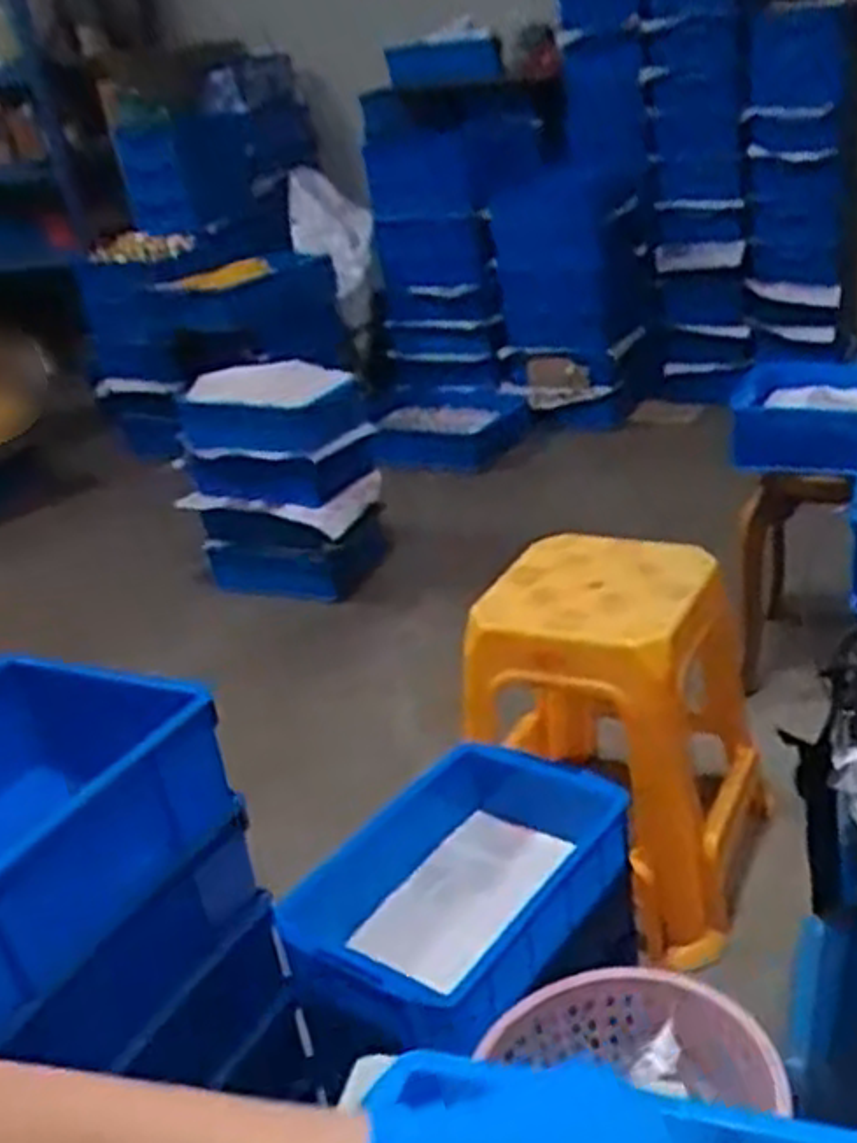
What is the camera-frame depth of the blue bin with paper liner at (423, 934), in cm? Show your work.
Opposite edges: (292, 984), (629, 797)
Actual size parallel to the image plane ≈ 42.7 cm
Size in the image = √((629 - 292)² + (984 - 797)²) = 385 px
Focal length ≈ 1090 px
Depth = focal length · actual size / size in the image = 1090 · 42.7 / 385 = 120.9 cm
